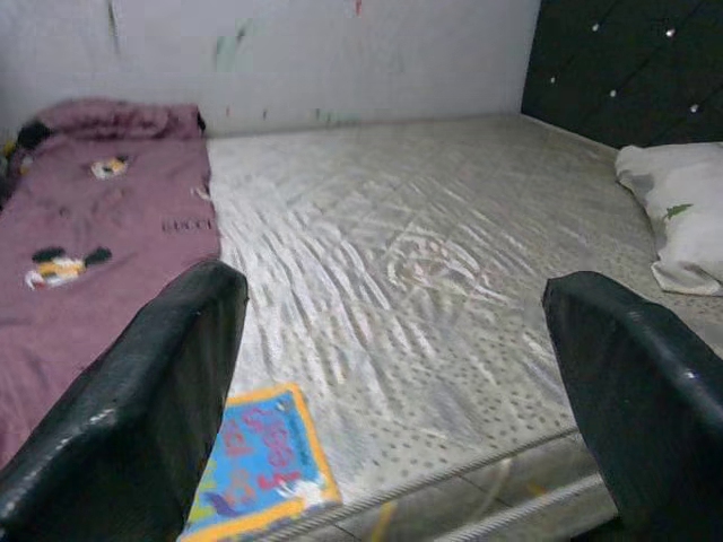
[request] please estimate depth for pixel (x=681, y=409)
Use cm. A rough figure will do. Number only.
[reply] 6
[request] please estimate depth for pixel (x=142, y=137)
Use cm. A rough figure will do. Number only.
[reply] 131
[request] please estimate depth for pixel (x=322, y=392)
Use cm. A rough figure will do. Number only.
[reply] 59
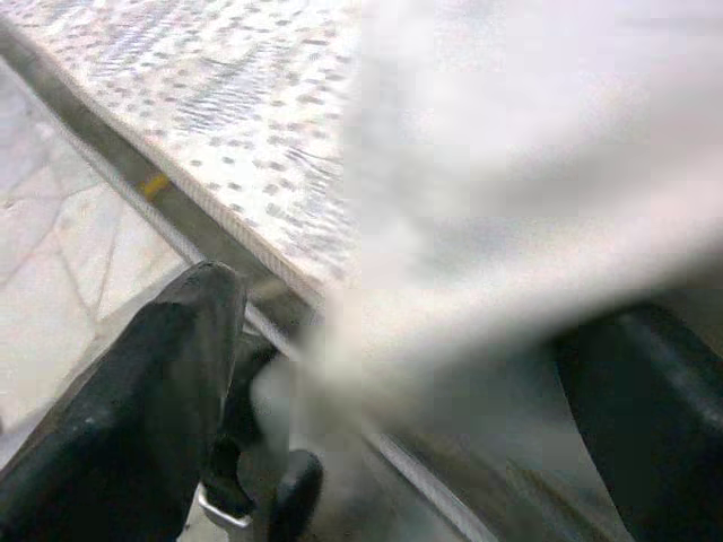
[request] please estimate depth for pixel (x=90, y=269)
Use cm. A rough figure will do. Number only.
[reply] 94
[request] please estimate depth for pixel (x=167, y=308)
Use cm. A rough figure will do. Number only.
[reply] 7
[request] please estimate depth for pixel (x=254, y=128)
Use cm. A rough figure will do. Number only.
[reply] 31
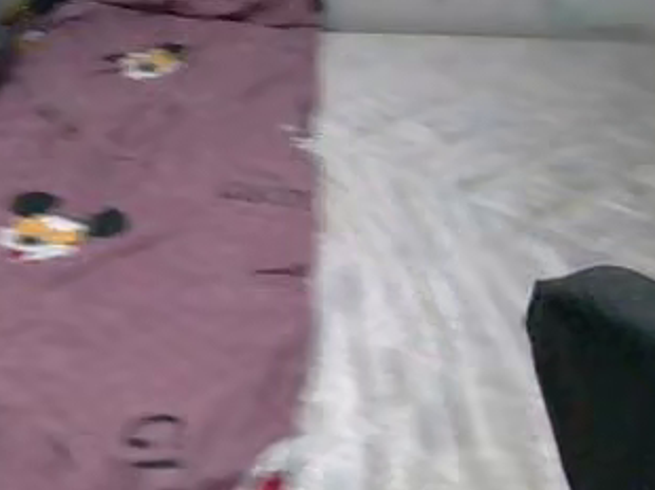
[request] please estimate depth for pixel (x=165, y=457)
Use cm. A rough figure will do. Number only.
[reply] 58
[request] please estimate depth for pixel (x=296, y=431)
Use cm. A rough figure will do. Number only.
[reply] 63
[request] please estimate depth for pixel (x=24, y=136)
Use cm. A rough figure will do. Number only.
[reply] 99
